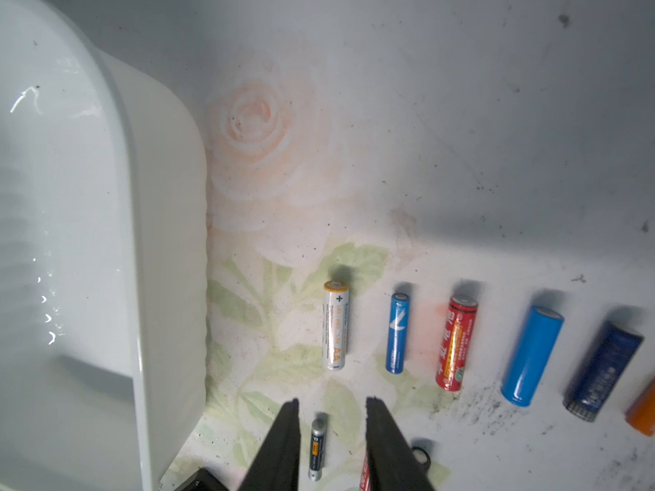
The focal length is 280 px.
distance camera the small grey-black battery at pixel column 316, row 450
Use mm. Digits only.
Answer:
184
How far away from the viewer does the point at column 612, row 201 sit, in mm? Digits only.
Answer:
127
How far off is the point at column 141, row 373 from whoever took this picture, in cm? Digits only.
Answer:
11.3
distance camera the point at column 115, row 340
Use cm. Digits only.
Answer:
20.4
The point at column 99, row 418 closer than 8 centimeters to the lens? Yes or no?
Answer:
No
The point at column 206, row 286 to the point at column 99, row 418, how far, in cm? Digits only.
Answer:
14.2
